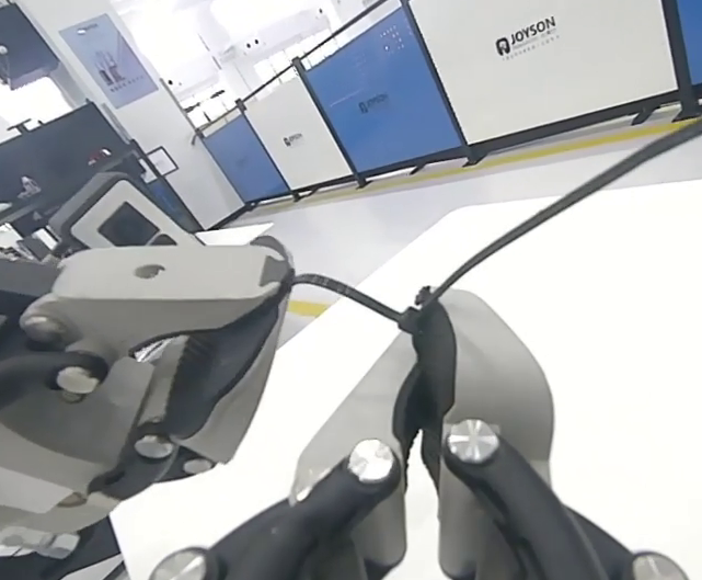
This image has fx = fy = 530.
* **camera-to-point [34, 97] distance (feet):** 18.0
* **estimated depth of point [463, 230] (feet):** 2.1
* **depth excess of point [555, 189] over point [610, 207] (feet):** 5.2
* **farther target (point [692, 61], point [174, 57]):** point [174, 57]
